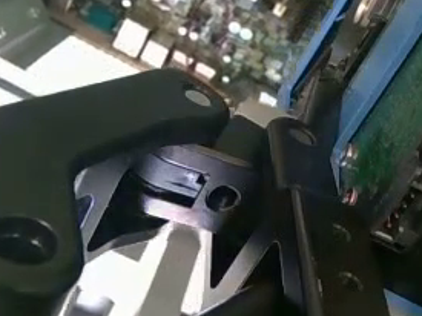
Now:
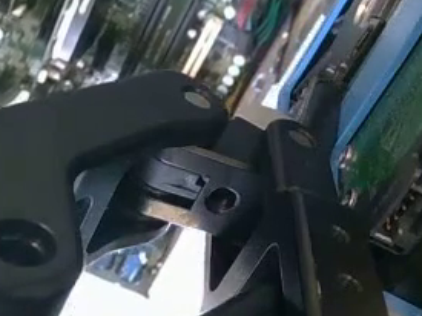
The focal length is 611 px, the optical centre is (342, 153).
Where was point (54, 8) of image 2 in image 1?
[310, 9]
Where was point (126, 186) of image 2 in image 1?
on the gripper
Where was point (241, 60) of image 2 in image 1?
out of view
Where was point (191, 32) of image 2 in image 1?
out of view
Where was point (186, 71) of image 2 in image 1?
out of view
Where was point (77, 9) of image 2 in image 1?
hidden
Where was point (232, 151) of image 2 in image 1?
on the gripper
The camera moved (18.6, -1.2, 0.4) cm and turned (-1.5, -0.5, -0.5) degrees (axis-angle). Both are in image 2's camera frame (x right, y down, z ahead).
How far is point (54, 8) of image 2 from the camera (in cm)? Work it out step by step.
Match in image 1: (310, 9)
Lens distortion: small
Corrected for the turn = (310, 9) rotated by (1.5, 0.5, 0.5) degrees = (316, -8)
Shift in x = 316 − 54 = 262 px
Pixels from centre = 316 − 342 = -26 px
Depth = (focal length × move right − pixels from centre × move ahead) / shift = (611 × 18.6 − (-26) × 0.4) / 262 = (11364.6 − (-10.4)) / 262 = 11375 / 262 = 43.4 cm
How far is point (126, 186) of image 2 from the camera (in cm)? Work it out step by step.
Match in image 1: it moves with the camera, so can't triangulate
Depth ≈ 10.6 cm
